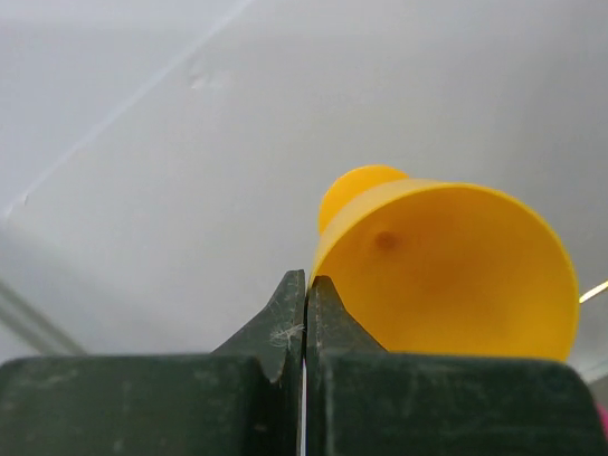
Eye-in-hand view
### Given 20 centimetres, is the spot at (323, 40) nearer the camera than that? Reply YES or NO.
NO.

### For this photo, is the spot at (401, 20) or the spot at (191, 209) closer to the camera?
The spot at (401, 20).

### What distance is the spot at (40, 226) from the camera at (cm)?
50.1 centimetres.

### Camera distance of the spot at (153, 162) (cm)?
46.8 centimetres.

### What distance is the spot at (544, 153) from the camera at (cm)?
44.7 centimetres.

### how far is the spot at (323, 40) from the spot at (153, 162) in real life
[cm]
21.5 centimetres.

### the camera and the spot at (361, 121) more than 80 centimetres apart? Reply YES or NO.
NO.

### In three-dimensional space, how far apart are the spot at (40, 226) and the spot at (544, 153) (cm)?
55.9 centimetres.

